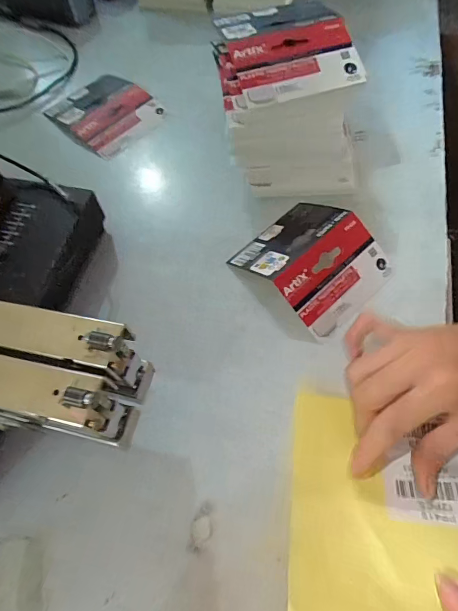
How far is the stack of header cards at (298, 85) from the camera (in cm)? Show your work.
Opposite edges: (296, 0), (296, 196)
Actual size: about 18.5 cm
Size in pixels = 196 - 0 = 196 px
Focal length: about 400 px
Depth = focal length * actual size / size in pixels = 400 * 18.5 / 196 = 37.8 cm
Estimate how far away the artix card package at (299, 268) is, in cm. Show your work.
Opposite edges: (262, 304), (359, 218)
Actual size: about 11.0 cm
Size in pixels = sqrt((359 - 262)^2 + (304 - 218)^2) = 130 px
Depth = focal length * actual size / size in pixels = 400 * 11.0 / 130 = 33.8 cm
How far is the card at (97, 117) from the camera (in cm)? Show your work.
Opposite edges: (72, 140), (144, 88)
Actual size: about 10.3 cm
Size in pixels = sqrt((144 - 72)^2 + (140 - 88)^2) = 89 px
Depth = focal length * actual size / size in pixels = 400 * 10.3 / 89 = 46.3 cm
